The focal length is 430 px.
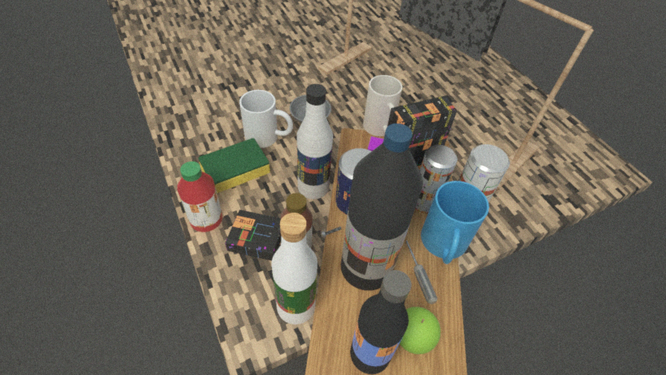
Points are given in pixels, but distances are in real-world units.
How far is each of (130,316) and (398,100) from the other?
45.32 inches

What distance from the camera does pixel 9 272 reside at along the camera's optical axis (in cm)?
149.2

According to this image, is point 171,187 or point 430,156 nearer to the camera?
point 430,156

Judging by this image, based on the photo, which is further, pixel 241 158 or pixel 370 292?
pixel 241 158

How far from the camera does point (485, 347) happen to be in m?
1.419

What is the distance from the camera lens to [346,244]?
637mm

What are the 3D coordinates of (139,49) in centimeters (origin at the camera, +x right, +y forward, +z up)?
(-47.9, 105.7, 34.1)

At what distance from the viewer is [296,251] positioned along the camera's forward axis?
509 millimetres

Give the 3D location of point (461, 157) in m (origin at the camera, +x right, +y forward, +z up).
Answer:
(0.266, 0.887, 0.062)

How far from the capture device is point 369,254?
1.971ft

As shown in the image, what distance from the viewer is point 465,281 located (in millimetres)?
1565

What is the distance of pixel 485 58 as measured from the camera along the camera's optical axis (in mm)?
1112

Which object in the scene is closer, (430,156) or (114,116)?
(430,156)

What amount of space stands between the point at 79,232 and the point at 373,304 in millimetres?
1494

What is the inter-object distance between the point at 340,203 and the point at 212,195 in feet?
0.730

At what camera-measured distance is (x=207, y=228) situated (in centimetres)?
73.7

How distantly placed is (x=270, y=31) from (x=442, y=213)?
2.424 feet

